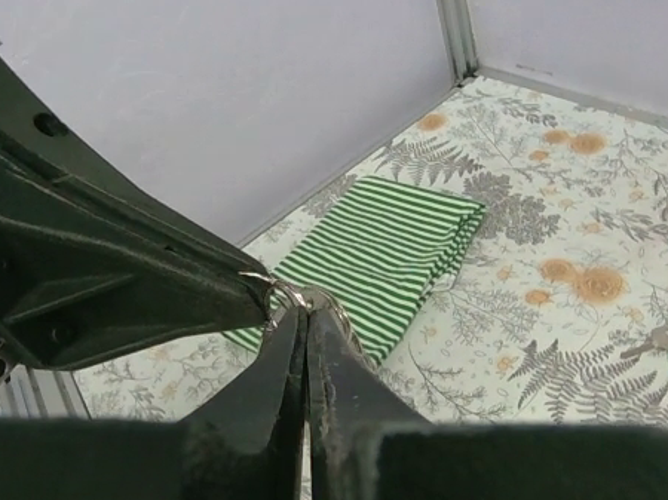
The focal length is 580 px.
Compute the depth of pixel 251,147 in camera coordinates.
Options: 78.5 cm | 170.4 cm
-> 78.5 cm
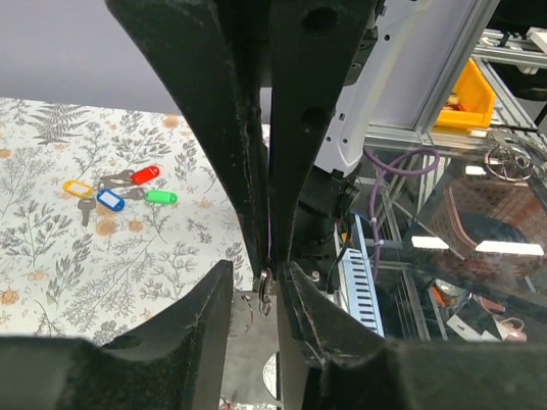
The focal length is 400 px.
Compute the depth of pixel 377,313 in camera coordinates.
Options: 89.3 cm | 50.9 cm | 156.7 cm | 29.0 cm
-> 50.9 cm
